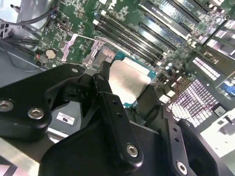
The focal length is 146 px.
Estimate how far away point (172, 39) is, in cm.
29.0
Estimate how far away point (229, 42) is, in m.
0.245
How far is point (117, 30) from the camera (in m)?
0.281
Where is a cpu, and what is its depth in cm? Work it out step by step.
Pixel: (130, 82)
Opposite edges: (109, 69), (140, 94)
Apparent size = sqrt((140 - 109)**2 + (94 - 69)**2) = 40 px
Actual size ~ 4.2 cm
Depth = focal length * actual size / apparent size = 146 * 4.2 / 40 = 15.3 cm
